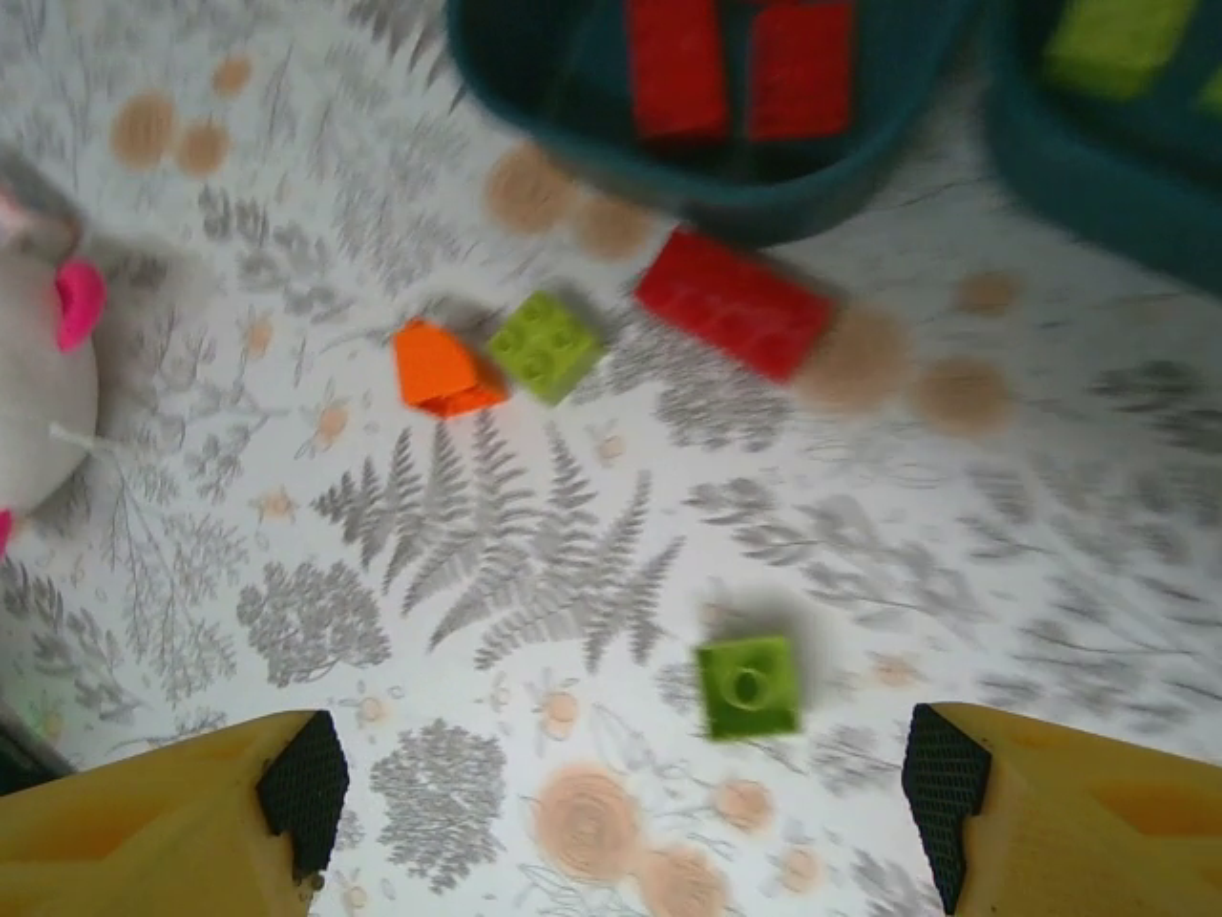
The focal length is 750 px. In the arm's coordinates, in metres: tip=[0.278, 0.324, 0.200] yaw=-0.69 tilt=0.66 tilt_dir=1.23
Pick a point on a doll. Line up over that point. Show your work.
Doll: pixel (41, 363)
Where the gripper would land: (745, 649)
Offset right in the picture ≈ -0.277 m
Offset up in the picture ≈ 0.114 m
Picture right, in the arm's axes = (cos(yaw), sin(yaw)) = (cos(-0.69), sin(-0.69)) = (0.771, -0.637)
Picture up, in the arm's axes = (-sin(yaw), cos(yaw)) = (0.637, 0.771)
Move = offset right × picture right + offset up × picture up = -0.277 × (0.771, -0.637) + 0.114 × (0.637, 0.771) = (-0.141, 0.264) m
Target = tip + move = (0.278, 0.324) + (-0.141, 0.264) = (0.137, 0.588) m
Length of the move = √((-0.141)² + 0.264²) = 0.299 m
Already lined up (within 0.02 m)? 0.299 ≥ 0.02, so no
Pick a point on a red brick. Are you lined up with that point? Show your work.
Red brick: pixel (736, 302)
Where the gripper would land: (745, 649)
Offset right in the picture ≈ 0.002 m
Offset up in the picture ≈ 0.118 m
Picture right, in the arm's axes = (cos(yaw), sin(yaw)) = (cos(-0.69), sin(-0.69)) = (0.771, -0.637)
Picture up, in the arm's axes = (-sin(yaw), cos(yaw)) = (0.637, 0.771)
Move = offset right × picture right + offset up × picture up = 0.002 × (0.771, -0.637) + 0.118 × (0.637, 0.771) = (0.077, 0.090) m
Target = tip + move = (0.278, 0.324) + (0.077, 0.090) = (0.355, 0.414) m
Length of the move = √(0.077² + 0.090²) = 0.118 m
Lined up (within 0.02 m)? 0.118 ≥ 0.02, so no
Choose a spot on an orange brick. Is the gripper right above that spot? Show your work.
Orange brick: pixel (440, 367)
Where the gripper would land: (745, 649)
Offset right in the picture ≈ -0.106 m
Offset up in the picture ≈ 0.102 m
Picture right, in the arm's axes = (cos(yaw), sin(yaw)) = (cos(-0.69), sin(-0.69)) = (0.771, -0.637)
Picture up, in the arm's axes = (-sin(yaw), cos(yaw)) = (0.637, 0.771)
Move = offset right × picture right + offset up × picture up = -0.106 × (0.771, -0.637) + 0.102 × (0.637, 0.771) = (-0.017, 0.146) m
Target = tip + move = (0.278, 0.324) + (-0.017, 0.146) = (0.261, 0.470) m
Length of the move = √((-0.017)² + 0.146²) = 0.147 m
Lined up (within 0.02 m)? 0.147 ≥ 0.02, so no
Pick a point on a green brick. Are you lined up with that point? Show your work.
Green brick: pixel (547, 344)
Where the gripper would land: (745, 649)
Offset right in the picture ≈ -0.069 m
Offset up in the picture ≈ 0.110 m
Picture right, in the arm's axes = (cos(yaw), sin(yaw)) = (cos(-0.69), sin(-0.69)) = (0.771, -0.637)
Picture up, in the arm's axes = (-sin(yaw), cos(yaw)) = (0.637, 0.771)
Move = offset right × picture right + offset up × picture up = -0.069 × (0.771, -0.637) + 0.110 × (0.637, 0.771) = (0.017, 0.129) m
Target = tip + move = (0.278, 0.324) + (0.017, 0.129) = (0.295, 0.453) m
Length of the move = √(0.017² + 0.129²) = 0.130 m
Lined up (within 0.02 m)? 0.130 ≥ 0.02, so no
